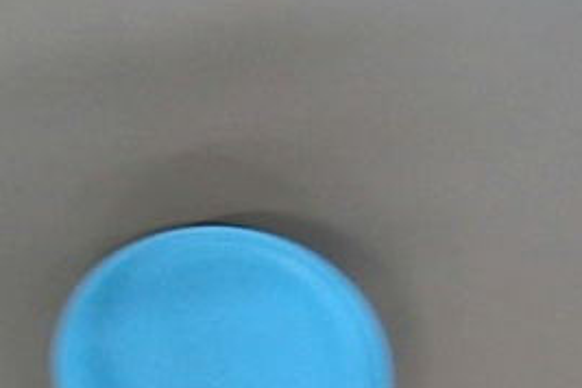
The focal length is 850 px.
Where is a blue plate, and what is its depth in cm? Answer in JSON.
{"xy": [221, 369], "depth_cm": 52.2}
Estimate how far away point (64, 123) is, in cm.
47.6
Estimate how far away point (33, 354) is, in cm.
53.0
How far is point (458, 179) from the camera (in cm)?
47.7
